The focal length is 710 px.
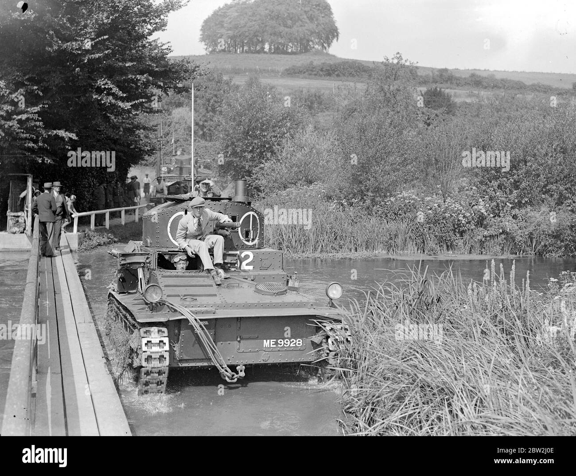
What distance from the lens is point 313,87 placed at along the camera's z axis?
74500 mm

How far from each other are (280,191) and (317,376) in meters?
22.7

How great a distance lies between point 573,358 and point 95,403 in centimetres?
468

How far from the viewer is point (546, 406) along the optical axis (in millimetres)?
5926

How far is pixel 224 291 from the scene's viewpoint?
30.9 ft

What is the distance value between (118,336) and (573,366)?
19.9 ft

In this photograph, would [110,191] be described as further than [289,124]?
No

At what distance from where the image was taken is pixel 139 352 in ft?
26.4

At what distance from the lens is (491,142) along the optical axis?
2953 centimetres

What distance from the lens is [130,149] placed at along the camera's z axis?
30188 millimetres

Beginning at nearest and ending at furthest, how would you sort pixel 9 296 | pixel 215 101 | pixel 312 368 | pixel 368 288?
1. pixel 312 368
2. pixel 9 296
3. pixel 368 288
4. pixel 215 101

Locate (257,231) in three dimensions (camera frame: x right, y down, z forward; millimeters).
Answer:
(-491, -102, 11258)

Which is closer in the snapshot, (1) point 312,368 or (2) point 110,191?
(1) point 312,368

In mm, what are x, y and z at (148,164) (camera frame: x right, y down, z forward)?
(-12016, -6303, 60719)

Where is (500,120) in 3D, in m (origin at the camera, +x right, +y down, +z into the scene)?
(11.52, -6.36, 38.31)

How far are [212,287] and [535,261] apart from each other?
18527mm

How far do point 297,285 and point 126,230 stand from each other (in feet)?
55.3

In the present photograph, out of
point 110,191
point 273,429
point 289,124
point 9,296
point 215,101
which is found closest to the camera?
point 273,429

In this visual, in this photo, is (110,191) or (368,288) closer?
(368,288)

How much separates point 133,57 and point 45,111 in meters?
3.68

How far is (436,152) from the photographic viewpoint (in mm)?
34781

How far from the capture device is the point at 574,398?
5.50 meters

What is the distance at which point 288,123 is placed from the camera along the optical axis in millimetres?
42375
